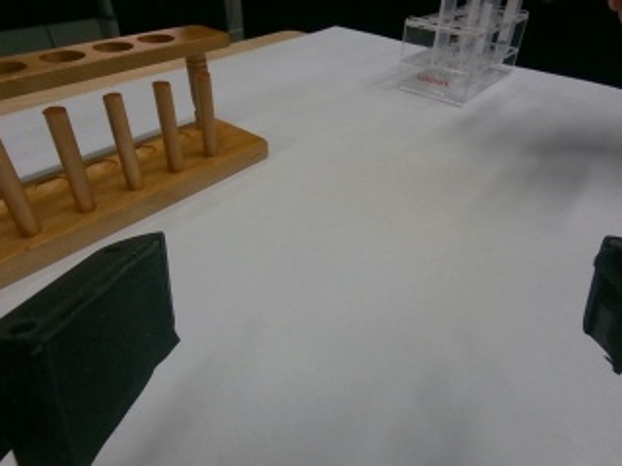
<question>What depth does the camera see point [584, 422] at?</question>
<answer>It's about 16.2 cm away.</answer>
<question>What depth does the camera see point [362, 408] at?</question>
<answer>It's about 16.9 cm away.</answer>
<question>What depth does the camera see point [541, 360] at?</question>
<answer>It's about 18.5 cm away.</answer>
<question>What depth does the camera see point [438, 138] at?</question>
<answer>It's about 37.2 cm away.</answer>
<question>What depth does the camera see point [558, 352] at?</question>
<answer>It's about 18.9 cm away.</answer>
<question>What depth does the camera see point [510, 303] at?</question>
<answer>It's about 21.4 cm away.</answer>
